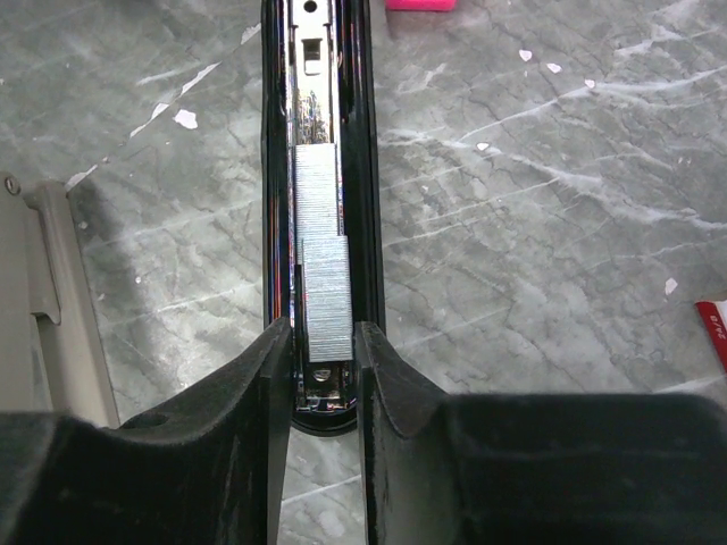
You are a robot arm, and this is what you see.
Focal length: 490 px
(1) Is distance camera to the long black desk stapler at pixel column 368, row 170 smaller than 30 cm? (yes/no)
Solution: Yes.
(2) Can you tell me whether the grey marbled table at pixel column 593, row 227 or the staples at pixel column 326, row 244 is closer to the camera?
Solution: The staples.
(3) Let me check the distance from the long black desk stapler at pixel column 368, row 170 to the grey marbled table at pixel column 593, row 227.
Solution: 7.9 cm.
